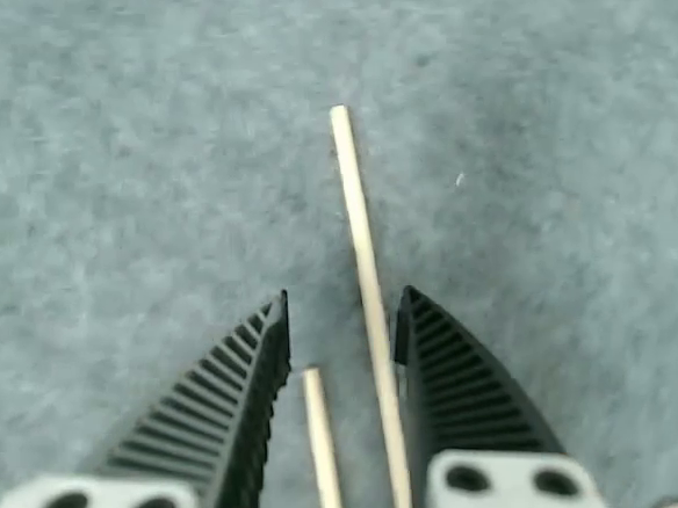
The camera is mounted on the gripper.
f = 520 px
nearer to lens (the point at 670,182 / the point at 211,251) - the point at 211,251
3D distance between the point at 348,377 and the point at 627,336 - 4 inches
the point at 369,244 → the point at 670,182 length - 4 inches
the point at 627,336 observed depth - 7 inches
camera range to the point at 348,377 - 7 inches
